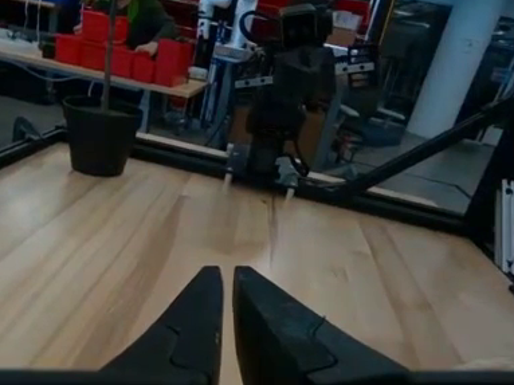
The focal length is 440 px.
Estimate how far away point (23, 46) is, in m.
2.450
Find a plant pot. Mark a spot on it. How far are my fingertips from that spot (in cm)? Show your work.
Where the fingertips would meet: at (233, 290), depth ≈ 11.0 cm
Plant pot: at (102, 132), depth ≈ 62.4 cm
Forward = object depth - fingertip depth = 62.4 - 11.0 = 51.4 cm
Right of the fingertips ≈ -14.0 cm
Down from the fingertips ≈ -13.7 cm
Distance = √(forward² + right² + down²) = √(51.4² + (-14.0)² + (-13.7)²) = 55.0 cm
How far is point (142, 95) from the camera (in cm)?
246.1
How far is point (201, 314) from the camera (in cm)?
7.7
